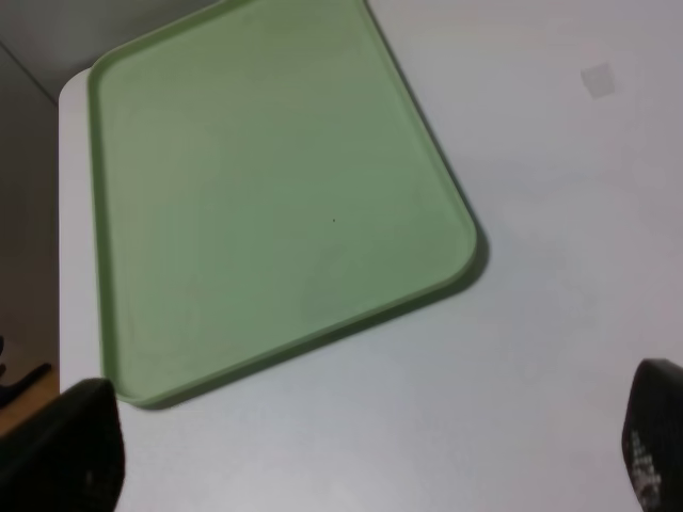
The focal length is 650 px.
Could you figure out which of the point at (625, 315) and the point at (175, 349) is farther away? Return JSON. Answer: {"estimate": "point at (175, 349)"}
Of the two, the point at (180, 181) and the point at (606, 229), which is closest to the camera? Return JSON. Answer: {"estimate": "point at (606, 229)"}
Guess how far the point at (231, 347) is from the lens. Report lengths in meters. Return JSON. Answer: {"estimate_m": 0.424}
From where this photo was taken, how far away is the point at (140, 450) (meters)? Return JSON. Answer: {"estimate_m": 0.408}
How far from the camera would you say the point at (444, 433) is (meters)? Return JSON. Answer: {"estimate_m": 0.358}
